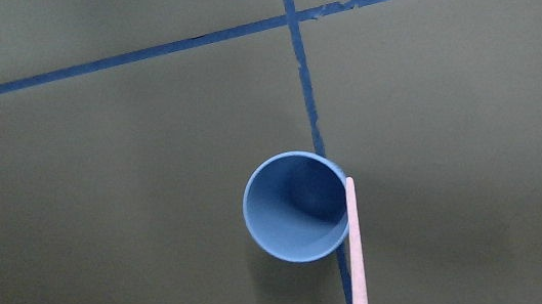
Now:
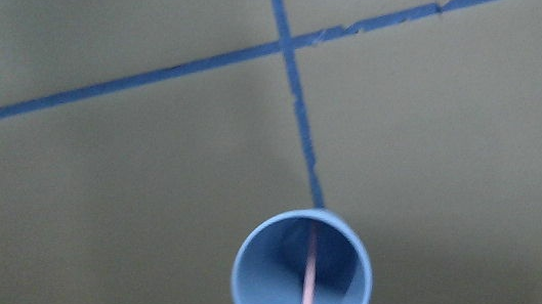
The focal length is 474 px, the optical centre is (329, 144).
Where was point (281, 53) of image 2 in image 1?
[287, 26]
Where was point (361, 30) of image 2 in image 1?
[356, 5]
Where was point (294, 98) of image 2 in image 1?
[299, 64]
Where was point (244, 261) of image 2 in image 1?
[253, 192]
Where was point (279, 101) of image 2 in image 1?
[286, 67]
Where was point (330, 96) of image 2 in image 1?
[329, 63]
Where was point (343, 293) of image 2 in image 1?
[336, 223]
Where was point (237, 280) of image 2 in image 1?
[246, 206]
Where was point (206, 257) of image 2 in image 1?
[225, 197]
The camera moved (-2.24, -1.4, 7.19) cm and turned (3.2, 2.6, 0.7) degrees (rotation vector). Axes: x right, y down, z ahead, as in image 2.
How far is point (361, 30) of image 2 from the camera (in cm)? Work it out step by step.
Match in image 1: (356, 5)
Lens distortion: small
With the camera's turn undone = (356, 5) rotated by (-3.2, -2.6, -0.7) degrees = (333, 33)
Shift in x = 333 - 361 = -28 px
Pixels from centre = 333 - 329 = 4 px
Depth = (focal length * move right - pixels from centre * move ahead) / shift = (474 * (-2.24) - 4 * 7.19) / (-28) = (-1061.76 - 28.76) / (-28) = -1090.52 / (-28) = 38.9 cm
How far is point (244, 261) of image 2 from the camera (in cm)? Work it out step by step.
Match in image 1: (253, 192)
Lens distortion: small
With the camera's turn undone = (253, 192) rotated by (-3.2, -2.6, -0.7) degrees = (231, 221)
Shift in y = 221 - 261 = -40 px
Pixels from centre = 221 - 144 = 77 px
Depth = (focal length * move down - pixels from centre * move ahead) / shift = (474 * (-1.4) - 77 * 7.19) / (-40) = (-663.6 - 553.63) / (-40) = -1217.23 / (-40) = 30.4 cm
